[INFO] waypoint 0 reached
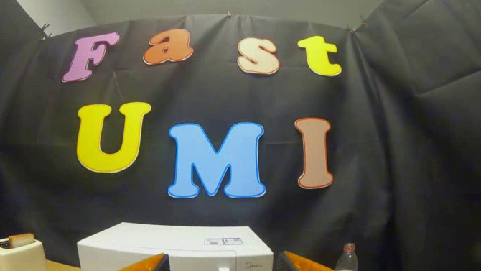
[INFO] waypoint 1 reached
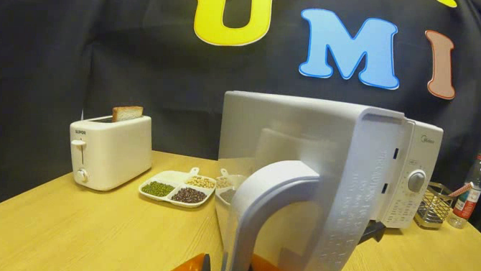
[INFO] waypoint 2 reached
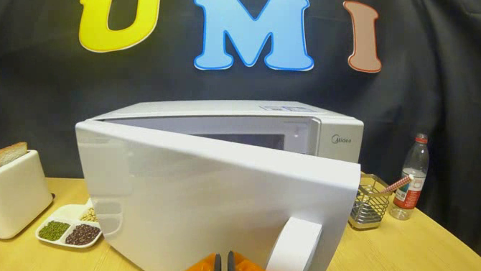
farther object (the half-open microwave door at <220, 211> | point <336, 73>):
point <336, 73>
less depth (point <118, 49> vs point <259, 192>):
point <259, 192>
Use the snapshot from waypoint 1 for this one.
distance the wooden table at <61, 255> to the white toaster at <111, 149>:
26.5 cm
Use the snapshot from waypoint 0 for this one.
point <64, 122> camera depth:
77.9 cm
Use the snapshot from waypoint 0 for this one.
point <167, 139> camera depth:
82.4 cm
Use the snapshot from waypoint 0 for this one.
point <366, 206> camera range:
75.4 cm
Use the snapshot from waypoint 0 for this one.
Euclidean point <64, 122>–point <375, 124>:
127.8 cm
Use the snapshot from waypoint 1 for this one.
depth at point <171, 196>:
44.9 cm
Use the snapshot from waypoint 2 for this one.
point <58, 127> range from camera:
59.3 cm
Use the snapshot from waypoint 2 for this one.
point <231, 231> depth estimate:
15.0 cm
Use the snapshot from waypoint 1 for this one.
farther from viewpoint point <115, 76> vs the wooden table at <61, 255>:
point <115, 76>
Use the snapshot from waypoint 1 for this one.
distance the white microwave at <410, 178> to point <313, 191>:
35.6 cm
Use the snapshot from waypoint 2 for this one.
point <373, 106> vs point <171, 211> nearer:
point <171, 211>
